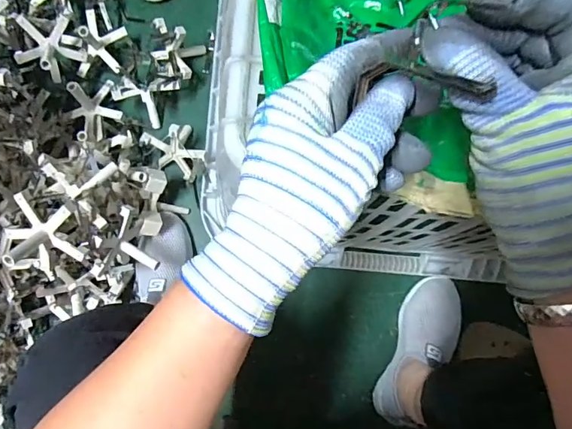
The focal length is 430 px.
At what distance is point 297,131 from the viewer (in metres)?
0.199

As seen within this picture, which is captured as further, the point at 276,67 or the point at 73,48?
the point at 73,48

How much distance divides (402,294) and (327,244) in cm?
56.5

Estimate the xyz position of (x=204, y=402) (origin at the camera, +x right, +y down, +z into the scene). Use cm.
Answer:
(-4.0, 9.1, 20.2)

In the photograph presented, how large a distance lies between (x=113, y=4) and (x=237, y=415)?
0.733 metres

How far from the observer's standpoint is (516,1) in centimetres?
20.7

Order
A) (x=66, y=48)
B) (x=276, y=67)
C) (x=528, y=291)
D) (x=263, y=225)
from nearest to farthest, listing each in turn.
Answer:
(x=263, y=225) → (x=528, y=291) → (x=276, y=67) → (x=66, y=48)

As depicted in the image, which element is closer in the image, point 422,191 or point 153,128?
point 422,191

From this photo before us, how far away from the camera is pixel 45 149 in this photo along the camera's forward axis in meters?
0.670

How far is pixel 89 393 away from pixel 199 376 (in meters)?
0.062

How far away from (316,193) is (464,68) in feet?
0.304

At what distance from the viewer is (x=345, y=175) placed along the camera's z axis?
199mm

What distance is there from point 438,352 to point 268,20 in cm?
52.5

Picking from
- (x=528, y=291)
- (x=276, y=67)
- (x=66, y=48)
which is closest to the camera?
(x=528, y=291)

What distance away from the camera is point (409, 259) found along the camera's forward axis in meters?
0.720

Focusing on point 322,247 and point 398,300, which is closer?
point 322,247

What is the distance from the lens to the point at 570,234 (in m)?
0.217

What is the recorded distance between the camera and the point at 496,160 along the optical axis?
219 mm

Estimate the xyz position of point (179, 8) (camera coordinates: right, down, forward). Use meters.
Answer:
(-0.191, -0.363, 0.756)

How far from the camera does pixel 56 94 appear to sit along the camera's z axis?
0.736m

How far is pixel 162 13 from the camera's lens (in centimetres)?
75.4

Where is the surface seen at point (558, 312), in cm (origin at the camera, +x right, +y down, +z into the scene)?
(14.6, 5.4, 25.2)

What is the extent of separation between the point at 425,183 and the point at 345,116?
0.125 meters
